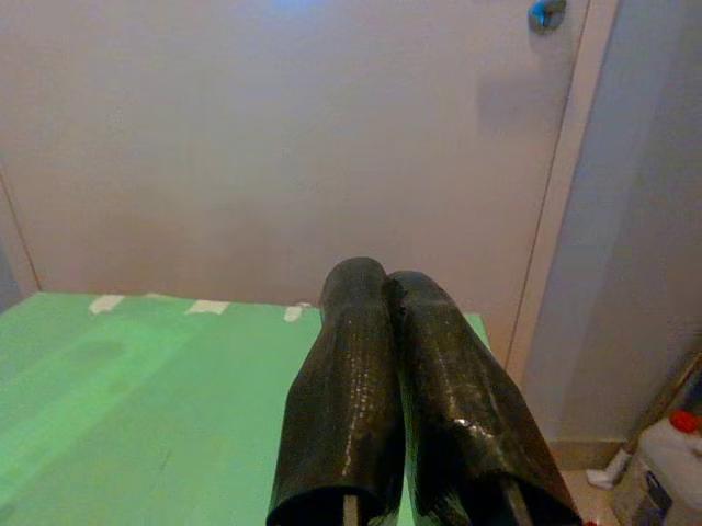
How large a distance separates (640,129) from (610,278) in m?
0.250

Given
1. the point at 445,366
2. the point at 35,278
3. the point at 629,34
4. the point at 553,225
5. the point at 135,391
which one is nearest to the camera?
the point at 445,366

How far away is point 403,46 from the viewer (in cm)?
62.7

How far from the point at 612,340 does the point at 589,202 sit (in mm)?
283

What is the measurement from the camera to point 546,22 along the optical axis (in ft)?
1.998

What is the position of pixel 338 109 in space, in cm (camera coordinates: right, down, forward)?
(-1.6, -22.2, 66.7)

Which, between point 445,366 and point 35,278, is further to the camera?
point 35,278

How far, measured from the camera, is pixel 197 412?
0.402 m

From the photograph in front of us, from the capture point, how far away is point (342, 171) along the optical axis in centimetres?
70.5

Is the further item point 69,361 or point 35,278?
point 35,278

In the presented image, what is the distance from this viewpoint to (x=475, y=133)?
2.201ft

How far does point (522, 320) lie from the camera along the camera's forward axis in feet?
2.597

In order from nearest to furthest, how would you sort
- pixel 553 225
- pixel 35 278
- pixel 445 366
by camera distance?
pixel 445 366, pixel 553 225, pixel 35 278

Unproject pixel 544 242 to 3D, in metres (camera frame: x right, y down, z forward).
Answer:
(0.324, -0.023, 0.730)

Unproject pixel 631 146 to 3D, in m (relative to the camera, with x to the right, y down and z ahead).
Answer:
(0.427, -0.166, 0.663)

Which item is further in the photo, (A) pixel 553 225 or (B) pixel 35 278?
(B) pixel 35 278

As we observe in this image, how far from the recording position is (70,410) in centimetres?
40.6

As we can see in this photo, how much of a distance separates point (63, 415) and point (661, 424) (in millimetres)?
948

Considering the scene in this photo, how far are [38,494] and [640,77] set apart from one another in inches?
32.72

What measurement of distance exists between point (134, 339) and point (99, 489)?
20.9cm

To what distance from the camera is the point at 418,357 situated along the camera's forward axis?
6.5cm

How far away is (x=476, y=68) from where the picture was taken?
0.635 metres

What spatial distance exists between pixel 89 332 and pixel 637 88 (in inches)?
31.71
